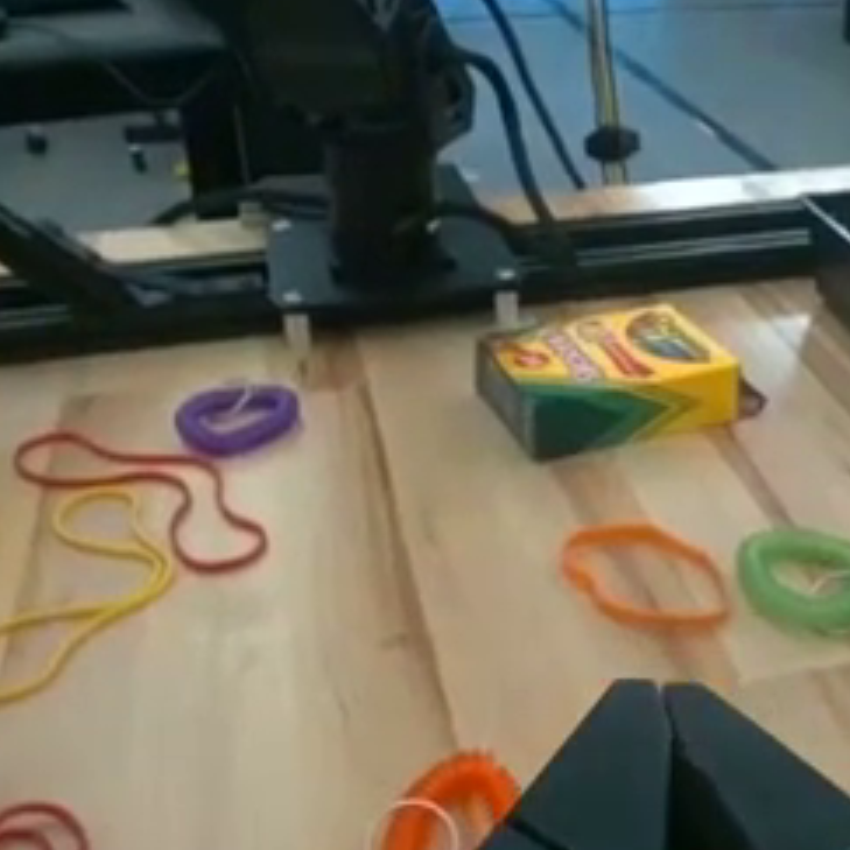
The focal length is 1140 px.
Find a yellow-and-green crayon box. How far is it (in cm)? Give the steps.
Pixel: (596, 383)
Endpoints: (491, 402), (728, 355)
Size in pixels = sqrt((728 - 491)^2 + (402 - 355)^2) = 242 px
True size ≈ 10.4 cm
Depth = focal length * true size / size in pixels = 1140 * 10.4 / 242 = 49.0 cm
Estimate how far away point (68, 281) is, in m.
0.549
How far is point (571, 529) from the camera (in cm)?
43.2
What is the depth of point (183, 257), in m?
0.610
